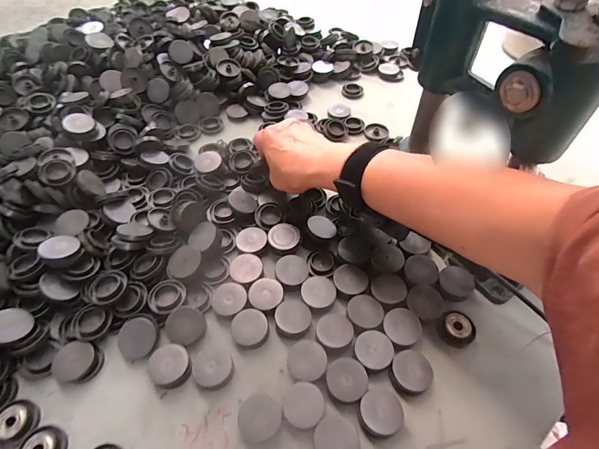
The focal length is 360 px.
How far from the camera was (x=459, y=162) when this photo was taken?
0.263 meters

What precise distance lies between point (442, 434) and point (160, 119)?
0.471 meters

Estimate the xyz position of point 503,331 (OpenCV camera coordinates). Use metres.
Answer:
(0.184, 0.097, 0.328)

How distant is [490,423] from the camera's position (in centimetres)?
28.6

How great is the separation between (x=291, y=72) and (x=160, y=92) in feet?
0.655

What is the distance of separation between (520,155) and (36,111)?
547mm

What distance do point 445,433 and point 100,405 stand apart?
0.902 feet

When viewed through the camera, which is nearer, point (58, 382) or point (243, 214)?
point (58, 382)

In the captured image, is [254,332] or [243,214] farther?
[243,214]

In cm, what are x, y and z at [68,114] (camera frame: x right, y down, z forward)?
(-28.0, -13.3, 43.9)

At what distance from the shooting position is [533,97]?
25.6 cm

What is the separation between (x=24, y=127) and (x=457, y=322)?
54.1 centimetres

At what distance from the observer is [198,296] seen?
1.134ft

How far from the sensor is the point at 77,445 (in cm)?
27.5

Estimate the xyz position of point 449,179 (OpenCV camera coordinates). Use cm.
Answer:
(10.7, -3.2, 25.9)

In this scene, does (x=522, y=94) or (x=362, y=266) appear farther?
(x=362, y=266)

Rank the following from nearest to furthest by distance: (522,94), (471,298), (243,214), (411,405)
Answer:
(522,94) → (411,405) → (471,298) → (243,214)

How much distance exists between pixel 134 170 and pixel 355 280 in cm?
30.0

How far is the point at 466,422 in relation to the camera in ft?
0.934

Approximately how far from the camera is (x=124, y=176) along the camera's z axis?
0.438 meters

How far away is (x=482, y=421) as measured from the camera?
28.6 cm

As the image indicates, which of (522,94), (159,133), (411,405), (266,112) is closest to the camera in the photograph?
(522,94)

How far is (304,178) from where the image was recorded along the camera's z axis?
331mm
